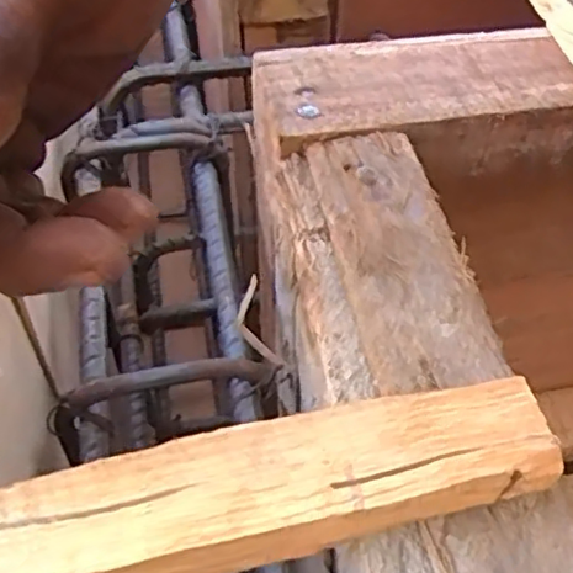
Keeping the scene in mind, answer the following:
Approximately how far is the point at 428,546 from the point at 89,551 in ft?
0.272

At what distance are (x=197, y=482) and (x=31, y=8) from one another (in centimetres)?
11.2

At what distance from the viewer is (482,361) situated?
0.729 feet

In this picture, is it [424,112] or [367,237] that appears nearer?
[367,237]

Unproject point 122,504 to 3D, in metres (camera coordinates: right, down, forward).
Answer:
(-0.038, 0.052, 0.182)

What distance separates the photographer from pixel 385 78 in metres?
0.320

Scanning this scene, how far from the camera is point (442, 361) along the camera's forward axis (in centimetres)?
22.4

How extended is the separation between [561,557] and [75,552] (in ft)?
0.384

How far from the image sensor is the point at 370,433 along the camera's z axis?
19.0cm

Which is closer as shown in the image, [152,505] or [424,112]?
[152,505]

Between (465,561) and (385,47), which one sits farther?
(385,47)

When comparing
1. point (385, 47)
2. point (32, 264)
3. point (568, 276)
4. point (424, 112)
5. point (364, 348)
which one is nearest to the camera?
point (32, 264)

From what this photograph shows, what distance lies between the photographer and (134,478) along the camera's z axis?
187mm

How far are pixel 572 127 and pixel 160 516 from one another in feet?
0.809

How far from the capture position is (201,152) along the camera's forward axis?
0.379 m

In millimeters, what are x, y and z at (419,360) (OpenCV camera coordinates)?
(41, 23, 225)

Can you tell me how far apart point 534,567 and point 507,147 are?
0.198m

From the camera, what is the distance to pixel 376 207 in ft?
0.885

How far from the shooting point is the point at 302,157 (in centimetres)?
29.9

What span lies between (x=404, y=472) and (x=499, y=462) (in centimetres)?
2.4

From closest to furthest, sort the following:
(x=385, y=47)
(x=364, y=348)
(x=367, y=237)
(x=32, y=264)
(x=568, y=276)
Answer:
(x=32, y=264) < (x=364, y=348) < (x=367, y=237) < (x=385, y=47) < (x=568, y=276)

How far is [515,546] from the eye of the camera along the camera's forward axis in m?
0.186

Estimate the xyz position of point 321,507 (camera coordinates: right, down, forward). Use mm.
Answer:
(9, 52, 176)
